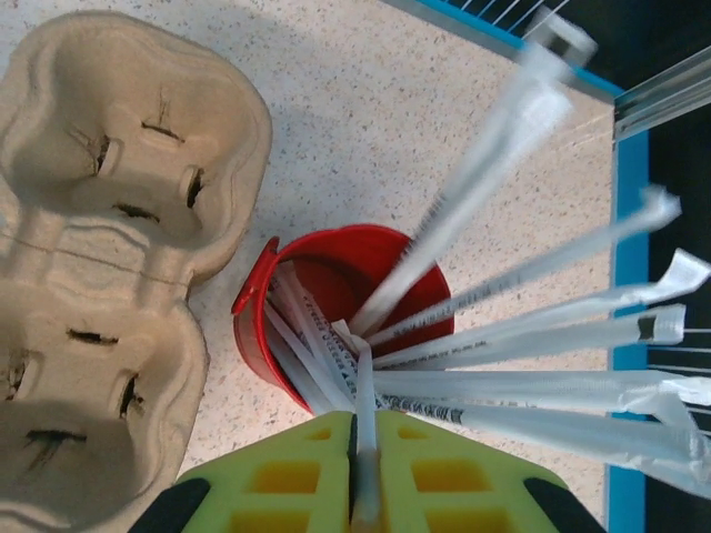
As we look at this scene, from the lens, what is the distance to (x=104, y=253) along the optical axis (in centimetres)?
17.2

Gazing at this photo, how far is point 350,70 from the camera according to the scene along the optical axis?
34.6 cm

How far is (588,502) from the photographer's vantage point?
1.261ft

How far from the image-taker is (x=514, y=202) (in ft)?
1.293

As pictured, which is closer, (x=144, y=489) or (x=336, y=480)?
(x=336, y=480)

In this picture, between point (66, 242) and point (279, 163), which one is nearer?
point (66, 242)

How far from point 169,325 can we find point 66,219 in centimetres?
5.9

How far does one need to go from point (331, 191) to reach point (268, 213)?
0.052m

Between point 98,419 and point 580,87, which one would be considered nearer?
point 98,419

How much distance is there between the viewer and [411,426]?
81 millimetres

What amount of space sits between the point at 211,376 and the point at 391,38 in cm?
30.5

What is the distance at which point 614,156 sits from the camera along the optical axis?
473 millimetres

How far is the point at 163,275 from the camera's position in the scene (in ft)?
0.593

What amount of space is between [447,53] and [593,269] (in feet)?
0.810

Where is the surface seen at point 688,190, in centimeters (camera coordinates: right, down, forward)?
(34.0, -8.3, 44.1)

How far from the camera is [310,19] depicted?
1.110ft

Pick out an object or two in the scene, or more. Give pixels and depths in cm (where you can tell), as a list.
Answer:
- red cup (333, 278): 30.4 cm
- wrapped straw (364, 411)

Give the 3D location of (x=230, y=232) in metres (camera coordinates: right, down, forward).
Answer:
(-0.056, -0.017, 0.191)
